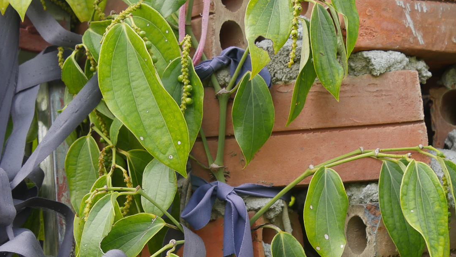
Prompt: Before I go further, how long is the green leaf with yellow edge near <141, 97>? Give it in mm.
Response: 113 mm

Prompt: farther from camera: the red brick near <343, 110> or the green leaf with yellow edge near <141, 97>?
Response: The red brick

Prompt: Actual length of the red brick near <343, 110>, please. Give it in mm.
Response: 187 mm

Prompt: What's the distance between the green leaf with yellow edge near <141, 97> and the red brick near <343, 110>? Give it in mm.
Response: 193 mm

